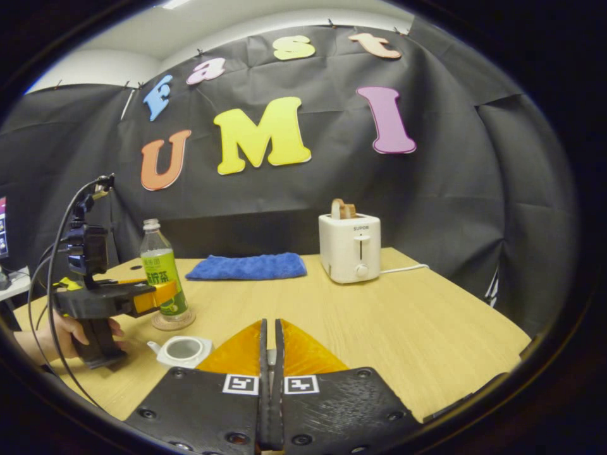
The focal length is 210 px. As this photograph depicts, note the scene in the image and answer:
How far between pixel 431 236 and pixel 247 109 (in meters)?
0.855

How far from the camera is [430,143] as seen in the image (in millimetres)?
519

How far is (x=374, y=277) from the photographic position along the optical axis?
17.35 inches

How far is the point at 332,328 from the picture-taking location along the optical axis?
0.910 ft

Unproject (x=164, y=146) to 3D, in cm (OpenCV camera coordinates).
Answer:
(-62.9, -44.4, 69.6)

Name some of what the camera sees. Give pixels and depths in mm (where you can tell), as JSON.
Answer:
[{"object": "wooden table", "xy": [406, 316], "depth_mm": 278}, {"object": "bottle", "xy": [158, 261], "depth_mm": 248}, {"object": "small white teapot", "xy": [182, 349]}, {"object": "folded blue cloth", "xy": [246, 266], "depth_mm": 561}, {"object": "white toaster", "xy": [350, 246], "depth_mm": 424}]

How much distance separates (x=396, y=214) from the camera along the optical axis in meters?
0.617

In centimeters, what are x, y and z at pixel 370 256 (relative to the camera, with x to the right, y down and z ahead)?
(15.1, 7.2, 42.6)

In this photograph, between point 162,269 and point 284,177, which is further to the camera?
point 284,177

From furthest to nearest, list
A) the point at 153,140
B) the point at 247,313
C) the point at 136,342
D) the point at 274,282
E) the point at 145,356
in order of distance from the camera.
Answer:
the point at 153,140, the point at 274,282, the point at 247,313, the point at 136,342, the point at 145,356

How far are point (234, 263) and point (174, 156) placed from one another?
1.975ft

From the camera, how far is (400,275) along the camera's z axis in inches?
17.87

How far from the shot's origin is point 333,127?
1.937 feet

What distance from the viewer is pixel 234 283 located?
47.6cm

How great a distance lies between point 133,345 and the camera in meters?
0.175

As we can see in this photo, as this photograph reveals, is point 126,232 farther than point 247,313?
Yes

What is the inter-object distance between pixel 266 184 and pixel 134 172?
0.739 m

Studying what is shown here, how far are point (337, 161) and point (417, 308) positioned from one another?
20.21 inches
